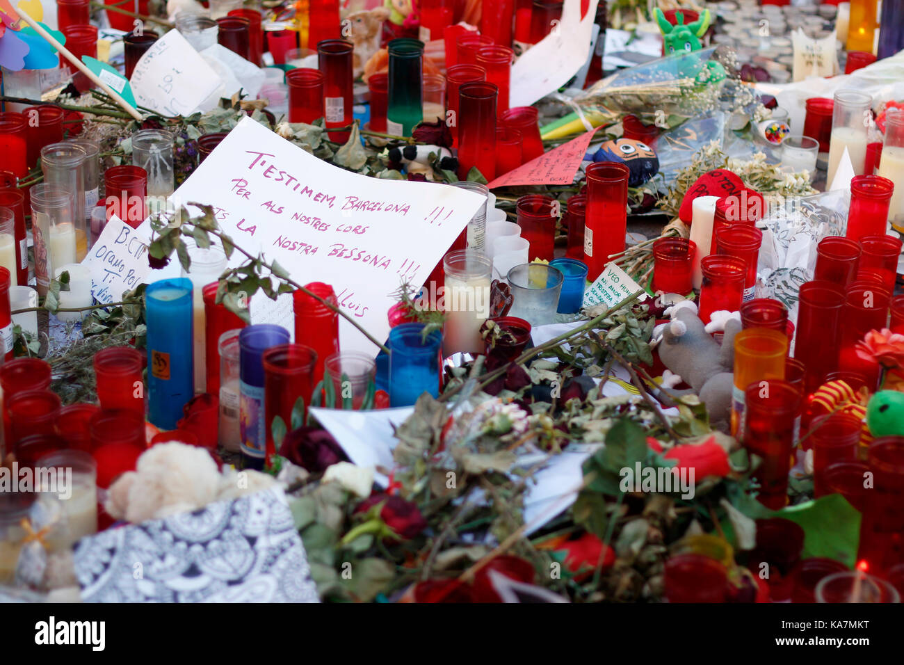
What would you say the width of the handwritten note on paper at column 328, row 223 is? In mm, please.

approximately 189mm

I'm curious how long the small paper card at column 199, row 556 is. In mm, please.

approximately 192mm

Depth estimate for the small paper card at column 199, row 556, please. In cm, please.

approximately 121.2cm

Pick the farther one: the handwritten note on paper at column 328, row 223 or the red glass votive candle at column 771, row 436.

the handwritten note on paper

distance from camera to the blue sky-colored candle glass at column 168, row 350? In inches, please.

approximately 57.1in

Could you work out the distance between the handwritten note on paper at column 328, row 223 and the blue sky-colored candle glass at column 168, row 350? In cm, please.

approximately 29.2cm

